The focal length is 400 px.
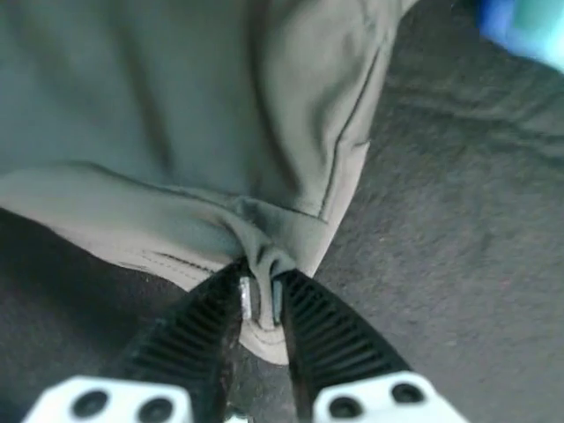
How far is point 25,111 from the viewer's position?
16.5cm

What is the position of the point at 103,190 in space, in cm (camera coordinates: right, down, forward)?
(-8.2, -0.9, 17.2)

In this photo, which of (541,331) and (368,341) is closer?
(368,341)

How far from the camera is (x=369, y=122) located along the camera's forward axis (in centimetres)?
16.7

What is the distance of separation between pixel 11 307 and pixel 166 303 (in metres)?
0.089

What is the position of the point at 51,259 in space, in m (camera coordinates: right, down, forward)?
(-0.126, 0.025, 0.209)

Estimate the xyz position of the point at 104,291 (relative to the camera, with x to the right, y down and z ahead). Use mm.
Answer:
(-102, 43, 217)

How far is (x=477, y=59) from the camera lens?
0.161m

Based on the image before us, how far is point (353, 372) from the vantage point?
0.086m

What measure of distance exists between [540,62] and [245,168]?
0.128 meters

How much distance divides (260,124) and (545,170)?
0.427 feet

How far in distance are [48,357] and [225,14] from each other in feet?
0.727

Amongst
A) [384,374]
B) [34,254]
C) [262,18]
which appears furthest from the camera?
[34,254]

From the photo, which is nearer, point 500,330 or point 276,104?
point 276,104

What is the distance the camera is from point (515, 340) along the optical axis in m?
0.225

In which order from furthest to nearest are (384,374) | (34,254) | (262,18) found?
(34,254), (262,18), (384,374)

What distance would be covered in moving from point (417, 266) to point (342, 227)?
4.5cm

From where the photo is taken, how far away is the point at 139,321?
0.225 metres

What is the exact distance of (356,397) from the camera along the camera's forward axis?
7.5 cm

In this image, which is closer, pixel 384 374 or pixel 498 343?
pixel 384 374

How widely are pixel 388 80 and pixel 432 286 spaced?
0.358ft

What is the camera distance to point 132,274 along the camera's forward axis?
212mm

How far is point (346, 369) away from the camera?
0.283 ft
